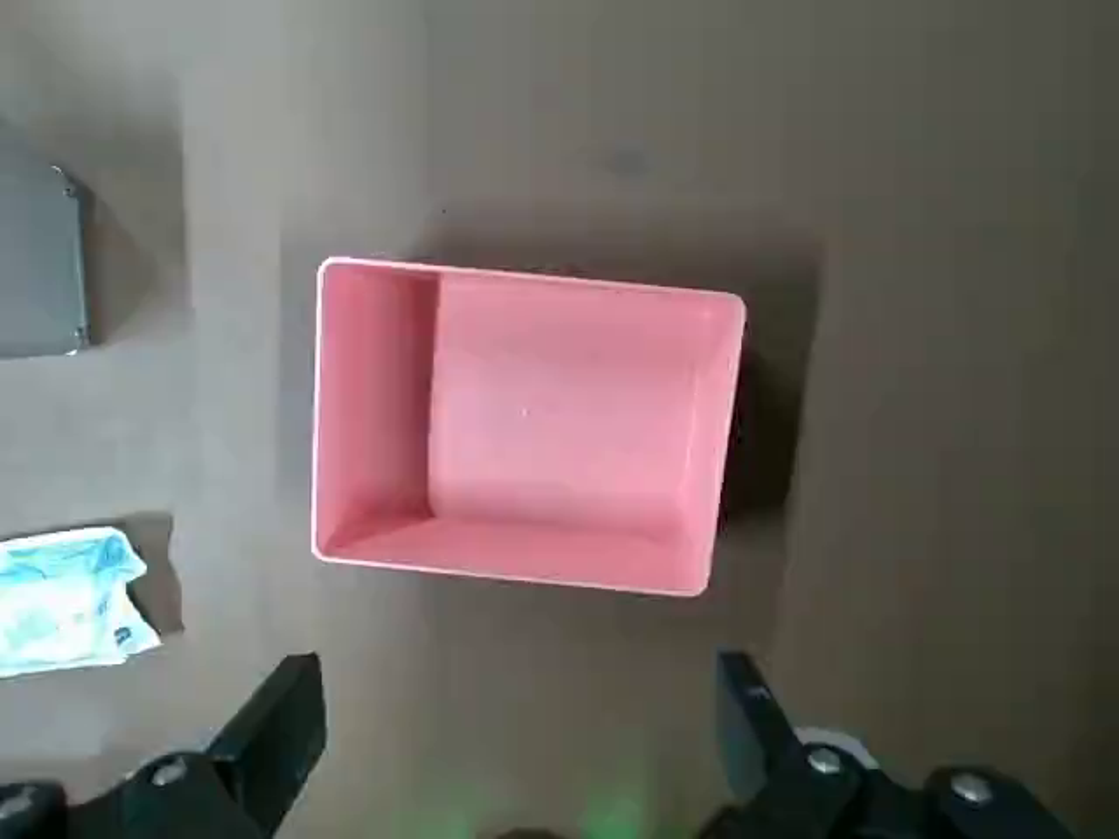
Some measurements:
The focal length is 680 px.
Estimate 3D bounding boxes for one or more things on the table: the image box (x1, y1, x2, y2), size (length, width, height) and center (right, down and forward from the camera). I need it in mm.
pink plastic bin: [313, 257, 745, 596], [324, 244, 93], [-29, 1, 579] mm

